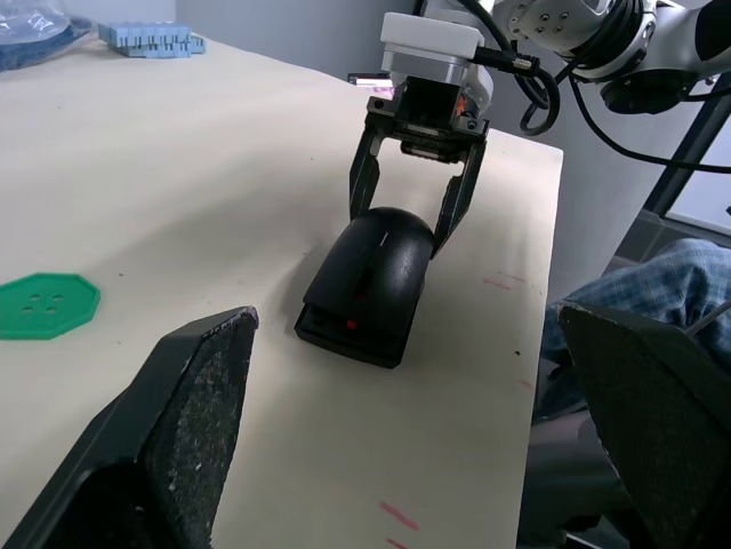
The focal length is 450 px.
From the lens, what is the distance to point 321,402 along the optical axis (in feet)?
0.667

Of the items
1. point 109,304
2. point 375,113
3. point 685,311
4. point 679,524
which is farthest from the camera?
point 685,311

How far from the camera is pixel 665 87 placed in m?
0.340

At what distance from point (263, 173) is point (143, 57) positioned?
441 millimetres

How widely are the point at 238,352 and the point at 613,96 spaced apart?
1.259 ft

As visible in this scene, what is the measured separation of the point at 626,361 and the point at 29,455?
7.40 inches

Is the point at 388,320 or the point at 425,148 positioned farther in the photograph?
the point at 425,148

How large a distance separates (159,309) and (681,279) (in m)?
0.799

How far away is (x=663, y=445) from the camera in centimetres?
6.9

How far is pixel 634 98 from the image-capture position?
35.2 centimetres

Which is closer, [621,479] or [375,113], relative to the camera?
[621,479]

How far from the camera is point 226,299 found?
248 millimetres

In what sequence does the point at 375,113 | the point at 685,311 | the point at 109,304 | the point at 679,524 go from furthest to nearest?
the point at 685,311 → the point at 375,113 → the point at 109,304 → the point at 679,524

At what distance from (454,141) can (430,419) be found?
0.171 metres

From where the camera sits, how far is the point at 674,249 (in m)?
0.754

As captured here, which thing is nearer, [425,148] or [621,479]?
[621,479]

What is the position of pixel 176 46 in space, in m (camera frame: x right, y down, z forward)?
(-0.289, -0.345, 0.684)

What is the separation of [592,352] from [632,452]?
2.0 cm

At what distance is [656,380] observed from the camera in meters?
0.070

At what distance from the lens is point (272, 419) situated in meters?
0.190

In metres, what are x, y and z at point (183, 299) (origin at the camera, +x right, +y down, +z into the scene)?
(-0.097, 0.014, 0.241)

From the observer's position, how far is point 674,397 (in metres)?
0.067

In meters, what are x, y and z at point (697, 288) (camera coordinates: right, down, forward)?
(0.541, 0.027, 0.723)
